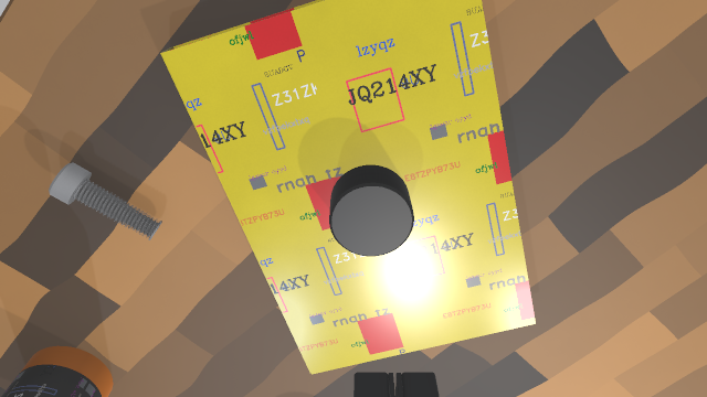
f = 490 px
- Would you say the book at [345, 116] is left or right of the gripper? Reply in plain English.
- The book at [345, 116] is positioned to the gripper's left.
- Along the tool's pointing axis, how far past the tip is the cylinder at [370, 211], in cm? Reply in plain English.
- Looking down the gripper's axis, the fingertips are behind the cylinder at [370, 211] by 9.3 centimeters.
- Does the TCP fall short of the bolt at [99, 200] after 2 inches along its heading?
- yes
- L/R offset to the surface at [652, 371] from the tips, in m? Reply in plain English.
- Taken left-right from the claw, the surface at [652, 371] is located 0.178 meters to the right.
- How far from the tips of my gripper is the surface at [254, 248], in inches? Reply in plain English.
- The gap from the gripper tips to the surface at [254, 248] is around 5.3 inches.
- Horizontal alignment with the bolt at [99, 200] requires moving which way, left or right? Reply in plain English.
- Relative to my fingers, the bolt at [99, 200] is on my left.
